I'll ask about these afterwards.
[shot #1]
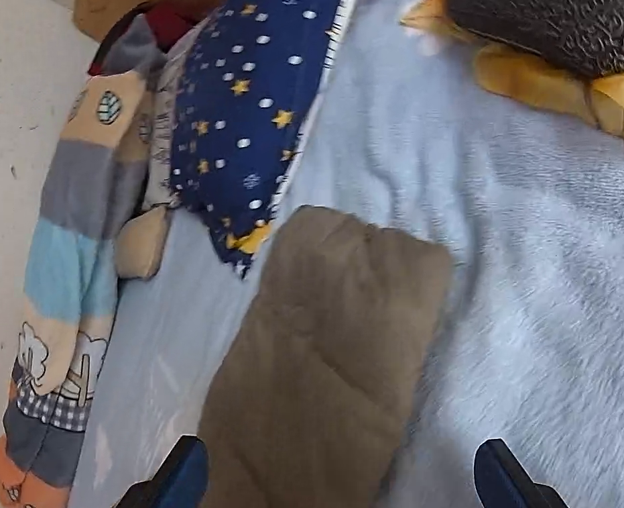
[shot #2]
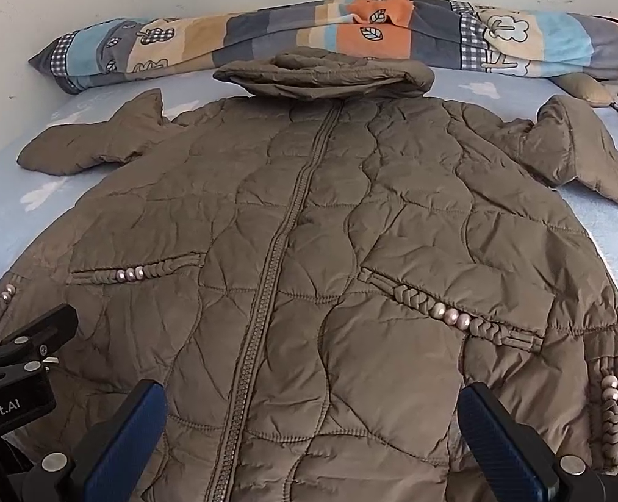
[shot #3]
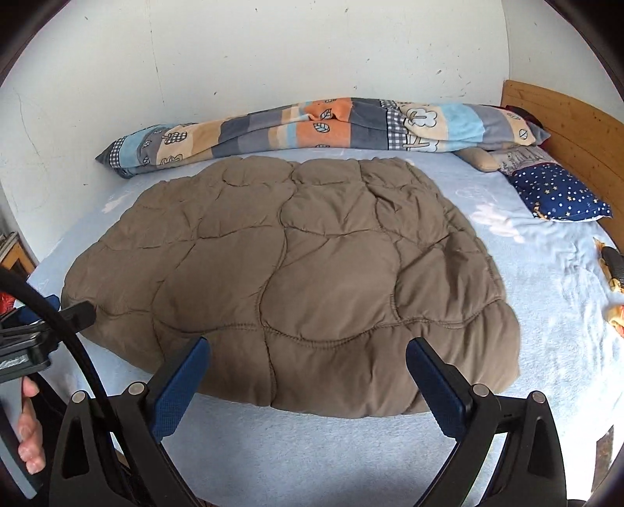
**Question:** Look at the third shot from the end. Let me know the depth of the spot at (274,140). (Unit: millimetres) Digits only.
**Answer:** 313

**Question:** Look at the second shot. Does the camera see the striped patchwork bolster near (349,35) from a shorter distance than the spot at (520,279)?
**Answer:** no

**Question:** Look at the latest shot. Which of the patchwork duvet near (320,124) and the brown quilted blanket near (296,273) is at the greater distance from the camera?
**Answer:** patchwork duvet

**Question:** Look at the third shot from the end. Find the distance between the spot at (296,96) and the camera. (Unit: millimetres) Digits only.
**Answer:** 305

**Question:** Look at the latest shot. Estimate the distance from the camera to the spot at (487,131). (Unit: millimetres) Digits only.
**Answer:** 487

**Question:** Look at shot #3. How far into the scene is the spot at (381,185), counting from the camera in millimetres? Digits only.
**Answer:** 261

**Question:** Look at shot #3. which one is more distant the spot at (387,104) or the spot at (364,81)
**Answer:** spot at (364,81)

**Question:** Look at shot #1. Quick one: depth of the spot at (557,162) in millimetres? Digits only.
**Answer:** 149

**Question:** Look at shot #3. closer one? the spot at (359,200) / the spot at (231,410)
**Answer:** spot at (231,410)

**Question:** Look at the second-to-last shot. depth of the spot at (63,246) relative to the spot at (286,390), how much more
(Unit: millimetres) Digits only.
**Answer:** 89

